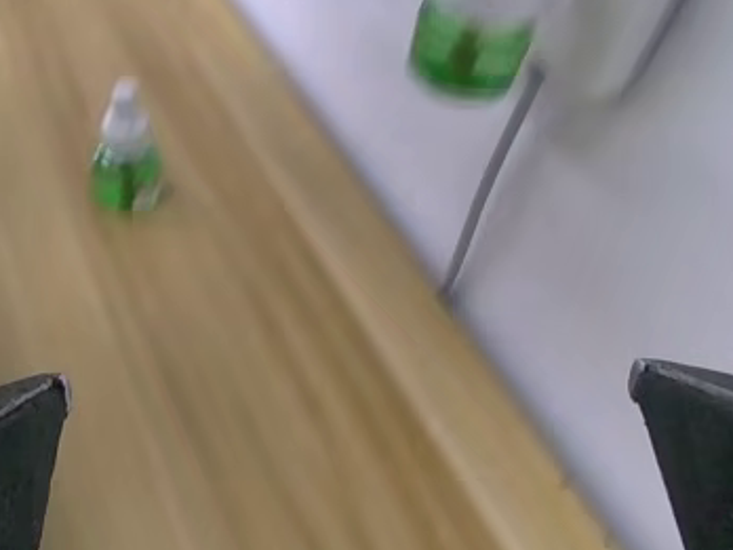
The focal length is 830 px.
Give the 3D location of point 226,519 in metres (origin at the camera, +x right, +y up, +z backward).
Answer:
(-0.062, -0.108, -0.356)

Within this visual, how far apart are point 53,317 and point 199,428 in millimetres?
101

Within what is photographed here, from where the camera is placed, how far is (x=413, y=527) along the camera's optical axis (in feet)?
1.215

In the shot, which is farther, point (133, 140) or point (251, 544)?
point (133, 140)

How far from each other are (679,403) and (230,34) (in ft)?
1.894

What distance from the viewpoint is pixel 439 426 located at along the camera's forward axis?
40.9cm

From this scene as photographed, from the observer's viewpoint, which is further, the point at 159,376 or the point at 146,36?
the point at 146,36

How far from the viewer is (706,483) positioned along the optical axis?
0.295ft

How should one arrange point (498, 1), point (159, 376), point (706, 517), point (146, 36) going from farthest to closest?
point (146, 36) → point (159, 376) → point (498, 1) → point (706, 517)

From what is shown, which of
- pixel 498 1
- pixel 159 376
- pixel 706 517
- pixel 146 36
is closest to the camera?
pixel 706 517

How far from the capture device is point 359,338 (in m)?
0.437

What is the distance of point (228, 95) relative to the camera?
1.852 feet

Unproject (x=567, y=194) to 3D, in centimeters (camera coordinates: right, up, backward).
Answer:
(8.8, 3.5, -37.9)

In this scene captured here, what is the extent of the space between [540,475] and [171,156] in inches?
11.38

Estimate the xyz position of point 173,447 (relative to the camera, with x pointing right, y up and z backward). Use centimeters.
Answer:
(-8.9, -8.0, -37.6)

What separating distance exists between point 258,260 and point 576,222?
0.175 m

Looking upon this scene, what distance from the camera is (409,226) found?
0.525 meters

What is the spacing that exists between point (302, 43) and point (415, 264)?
0.744 ft

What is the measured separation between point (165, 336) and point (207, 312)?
0.027 m

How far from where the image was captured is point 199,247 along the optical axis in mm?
463

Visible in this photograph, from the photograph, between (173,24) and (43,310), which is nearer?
(43,310)

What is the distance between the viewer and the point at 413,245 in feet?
1.710

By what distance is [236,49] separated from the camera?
23.93 inches
